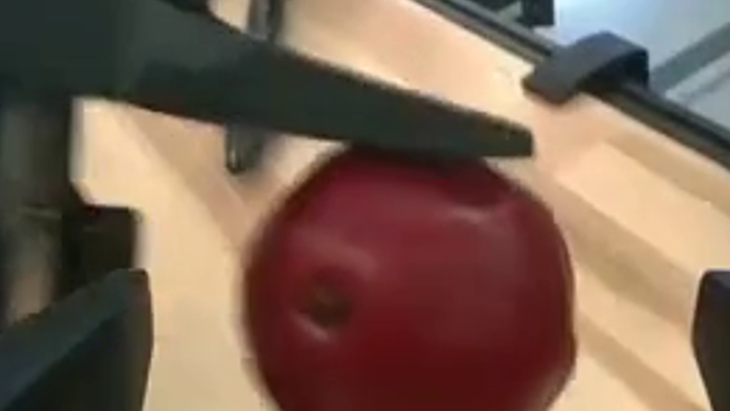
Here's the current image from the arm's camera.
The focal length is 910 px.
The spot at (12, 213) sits 14.3 cm from the camera.
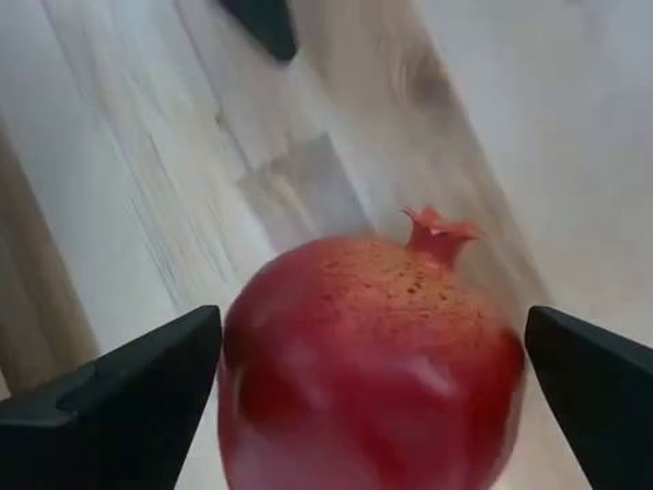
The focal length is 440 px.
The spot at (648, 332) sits 13.0 cm from the camera.
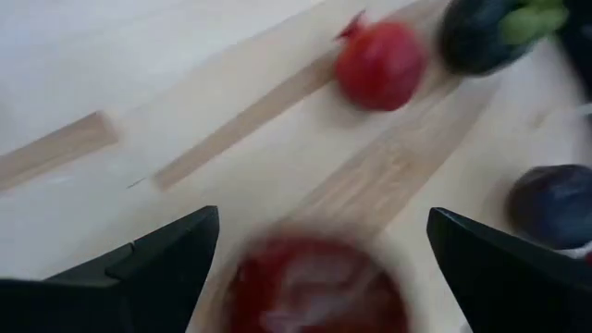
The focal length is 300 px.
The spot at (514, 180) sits 23.7 cm from the camera.
